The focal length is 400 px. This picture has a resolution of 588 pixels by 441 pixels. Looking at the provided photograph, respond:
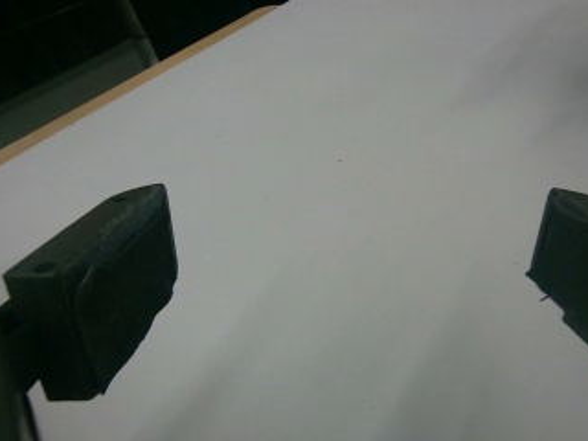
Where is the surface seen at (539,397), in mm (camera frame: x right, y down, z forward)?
(85, 62, 131)

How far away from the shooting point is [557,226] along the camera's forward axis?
3.18 inches

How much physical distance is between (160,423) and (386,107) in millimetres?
251

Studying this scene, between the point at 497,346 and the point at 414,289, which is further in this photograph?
the point at 414,289

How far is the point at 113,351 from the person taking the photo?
7.4 cm

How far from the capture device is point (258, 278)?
0.20 metres

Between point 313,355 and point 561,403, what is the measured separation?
9.1 centimetres

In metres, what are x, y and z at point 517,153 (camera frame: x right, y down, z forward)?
(0.133, -0.040, 0.228)

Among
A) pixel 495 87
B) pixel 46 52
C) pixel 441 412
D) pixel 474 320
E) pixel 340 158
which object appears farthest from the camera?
pixel 46 52

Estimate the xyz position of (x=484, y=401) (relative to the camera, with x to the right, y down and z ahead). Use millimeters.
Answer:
(67, 64, 135)

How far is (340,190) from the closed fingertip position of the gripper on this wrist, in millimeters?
132

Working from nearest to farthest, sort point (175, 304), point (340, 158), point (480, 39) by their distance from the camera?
point (175, 304)
point (340, 158)
point (480, 39)

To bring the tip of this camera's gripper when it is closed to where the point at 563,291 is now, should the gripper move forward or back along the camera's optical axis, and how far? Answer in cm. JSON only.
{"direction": "back", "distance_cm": 3.0}

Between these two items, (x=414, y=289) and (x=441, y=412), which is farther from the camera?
(x=414, y=289)

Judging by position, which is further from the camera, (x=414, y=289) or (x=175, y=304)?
(x=175, y=304)

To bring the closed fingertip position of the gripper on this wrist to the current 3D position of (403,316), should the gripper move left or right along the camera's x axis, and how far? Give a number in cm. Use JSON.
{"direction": "right", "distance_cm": 2.8}

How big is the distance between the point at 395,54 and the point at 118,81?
5.439 feet

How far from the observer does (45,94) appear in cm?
156.7

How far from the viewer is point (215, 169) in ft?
0.95

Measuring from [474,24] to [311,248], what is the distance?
32.1 centimetres

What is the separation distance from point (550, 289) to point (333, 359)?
0.10 meters

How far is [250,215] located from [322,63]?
221 mm

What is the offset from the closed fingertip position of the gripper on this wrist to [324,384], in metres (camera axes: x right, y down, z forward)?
(-0.007, 0.062, 0.044)

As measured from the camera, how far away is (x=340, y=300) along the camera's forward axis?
18.2 cm

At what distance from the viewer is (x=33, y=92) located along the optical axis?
5.140 ft

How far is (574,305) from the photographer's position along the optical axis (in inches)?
3.08

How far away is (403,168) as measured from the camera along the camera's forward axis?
0.24 meters
